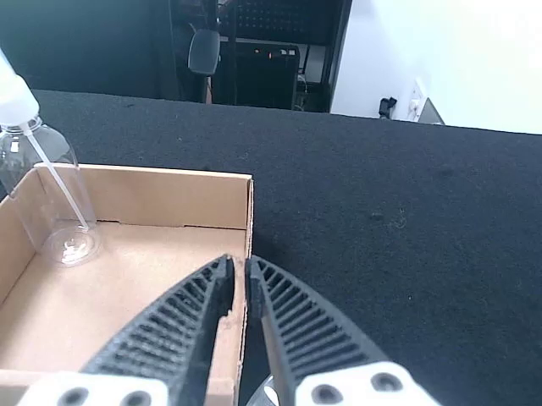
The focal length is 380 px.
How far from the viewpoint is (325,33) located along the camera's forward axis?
1717 millimetres

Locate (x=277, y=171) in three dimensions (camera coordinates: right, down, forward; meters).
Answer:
(0.011, -0.026, 0.358)

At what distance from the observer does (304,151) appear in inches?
15.15

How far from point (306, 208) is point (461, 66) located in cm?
98.4

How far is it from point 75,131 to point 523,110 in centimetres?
83.6

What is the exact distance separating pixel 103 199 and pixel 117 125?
5.81 inches

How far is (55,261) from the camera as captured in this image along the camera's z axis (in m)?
0.265

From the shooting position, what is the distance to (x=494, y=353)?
0.231 meters

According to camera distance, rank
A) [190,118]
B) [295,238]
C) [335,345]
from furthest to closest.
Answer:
[190,118]
[295,238]
[335,345]

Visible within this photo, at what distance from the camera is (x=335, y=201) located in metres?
0.330

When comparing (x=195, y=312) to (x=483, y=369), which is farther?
(x=483, y=369)

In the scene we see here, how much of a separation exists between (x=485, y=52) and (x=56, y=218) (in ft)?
3.421

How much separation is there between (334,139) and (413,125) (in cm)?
9.9

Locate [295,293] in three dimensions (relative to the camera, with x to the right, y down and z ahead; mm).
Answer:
(9, 28, 113)

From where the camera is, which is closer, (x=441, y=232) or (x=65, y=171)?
(x=65, y=171)

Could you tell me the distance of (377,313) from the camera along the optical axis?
24.9 centimetres

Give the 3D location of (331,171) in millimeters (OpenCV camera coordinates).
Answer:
(62, -26, 362)

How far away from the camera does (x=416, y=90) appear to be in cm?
139.8

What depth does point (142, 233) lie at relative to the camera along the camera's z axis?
0.296m

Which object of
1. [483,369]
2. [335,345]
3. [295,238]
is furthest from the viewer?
[295,238]

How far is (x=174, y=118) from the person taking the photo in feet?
1.380

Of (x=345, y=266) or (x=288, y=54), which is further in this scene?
(x=288, y=54)

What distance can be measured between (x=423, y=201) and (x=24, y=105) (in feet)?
0.982
